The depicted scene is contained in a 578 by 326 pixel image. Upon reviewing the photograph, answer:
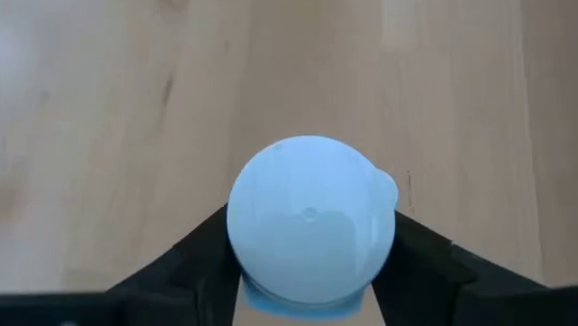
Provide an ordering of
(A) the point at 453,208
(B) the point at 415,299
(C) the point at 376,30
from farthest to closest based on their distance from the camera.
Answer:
(C) the point at 376,30 > (A) the point at 453,208 > (B) the point at 415,299

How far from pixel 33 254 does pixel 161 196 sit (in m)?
0.091

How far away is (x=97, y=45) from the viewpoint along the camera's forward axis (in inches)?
9.87

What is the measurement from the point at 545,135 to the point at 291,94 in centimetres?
16.2

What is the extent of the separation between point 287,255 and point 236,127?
0.538ft

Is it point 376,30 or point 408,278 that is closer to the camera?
point 408,278

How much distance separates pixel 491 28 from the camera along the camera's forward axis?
24.2 cm

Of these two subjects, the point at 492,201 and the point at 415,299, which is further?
the point at 492,201

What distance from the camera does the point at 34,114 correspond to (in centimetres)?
23.9

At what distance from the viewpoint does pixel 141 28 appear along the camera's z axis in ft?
0.829

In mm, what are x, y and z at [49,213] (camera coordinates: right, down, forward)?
(-160, 34, 221)

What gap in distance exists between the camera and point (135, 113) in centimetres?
23.7

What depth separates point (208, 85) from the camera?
239 mm

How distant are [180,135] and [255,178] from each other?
0.536ft

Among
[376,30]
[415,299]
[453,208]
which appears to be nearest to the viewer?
[415,299]

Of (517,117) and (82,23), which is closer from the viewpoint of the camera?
(517,117)

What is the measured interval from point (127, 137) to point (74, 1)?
128 mm

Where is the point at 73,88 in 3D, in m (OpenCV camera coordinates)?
(-0.158, -0.054, 0.243)

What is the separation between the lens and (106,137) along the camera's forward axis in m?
0.233

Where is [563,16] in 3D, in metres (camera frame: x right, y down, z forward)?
(0.187, -0.100, 0.242)

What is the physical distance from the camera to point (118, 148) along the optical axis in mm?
231

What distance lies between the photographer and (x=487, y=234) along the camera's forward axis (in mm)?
209

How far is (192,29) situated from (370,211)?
22.2 centimetres
